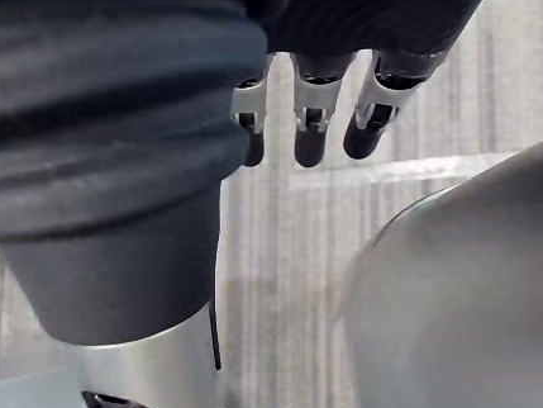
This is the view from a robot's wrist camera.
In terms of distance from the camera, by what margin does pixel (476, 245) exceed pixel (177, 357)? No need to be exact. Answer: 121 millimeters.
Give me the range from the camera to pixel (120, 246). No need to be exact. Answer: Roughly 51 millimeters.
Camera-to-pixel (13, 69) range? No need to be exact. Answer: Estimated at 40 millimeters.
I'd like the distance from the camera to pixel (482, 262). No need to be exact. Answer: It's about 177 millimeters away.
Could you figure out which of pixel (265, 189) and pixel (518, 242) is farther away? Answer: pixel (265, 189)
